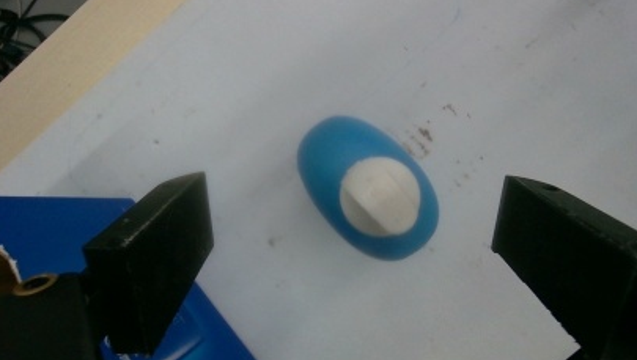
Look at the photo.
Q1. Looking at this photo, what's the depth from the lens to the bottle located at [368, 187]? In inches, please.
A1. About 5.2 in.

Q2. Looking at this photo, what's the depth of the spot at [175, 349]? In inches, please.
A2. About 9.8 in.

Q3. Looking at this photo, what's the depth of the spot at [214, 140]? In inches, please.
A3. About 13.4 in.

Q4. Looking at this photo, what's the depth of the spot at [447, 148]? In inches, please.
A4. About 12.7 in.

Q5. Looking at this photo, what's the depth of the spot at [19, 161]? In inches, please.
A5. About 14.1 in.

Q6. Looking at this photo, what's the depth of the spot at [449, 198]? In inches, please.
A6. About 12.6 in.

